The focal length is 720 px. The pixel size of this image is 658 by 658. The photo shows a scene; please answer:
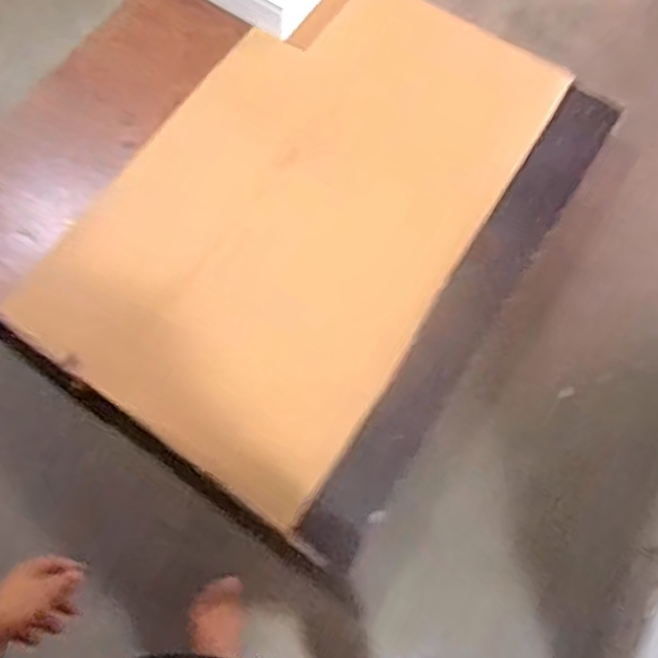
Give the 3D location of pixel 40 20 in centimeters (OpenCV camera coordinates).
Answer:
(-81.6, -86.7, 186.8)

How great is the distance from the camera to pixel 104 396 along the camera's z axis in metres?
1.428

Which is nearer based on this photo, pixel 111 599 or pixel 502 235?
pixel 111 599

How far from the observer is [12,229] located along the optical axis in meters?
1.461

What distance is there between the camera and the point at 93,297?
1.457 m

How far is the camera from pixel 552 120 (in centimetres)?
159.7

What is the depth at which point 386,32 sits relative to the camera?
1.665m

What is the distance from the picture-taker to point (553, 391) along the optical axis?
156.4 centimetres

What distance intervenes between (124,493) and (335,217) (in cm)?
70.3

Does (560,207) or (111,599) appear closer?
(111,599)

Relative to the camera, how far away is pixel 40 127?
1.508 metres

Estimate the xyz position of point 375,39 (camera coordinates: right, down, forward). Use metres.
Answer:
(0.112, -0.694, 1.661)

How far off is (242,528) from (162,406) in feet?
0.903

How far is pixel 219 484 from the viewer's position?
143.7 centimetres

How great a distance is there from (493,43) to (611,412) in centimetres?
86.4

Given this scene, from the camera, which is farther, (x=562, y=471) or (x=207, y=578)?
(x=562, y=471)

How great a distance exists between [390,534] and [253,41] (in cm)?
111.1

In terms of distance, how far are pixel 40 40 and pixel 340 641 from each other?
1.680 m

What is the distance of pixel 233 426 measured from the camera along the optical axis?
1.453m

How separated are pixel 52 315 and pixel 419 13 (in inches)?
43.52

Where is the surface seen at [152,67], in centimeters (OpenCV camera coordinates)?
(-41.6, -61.3, 159.8)
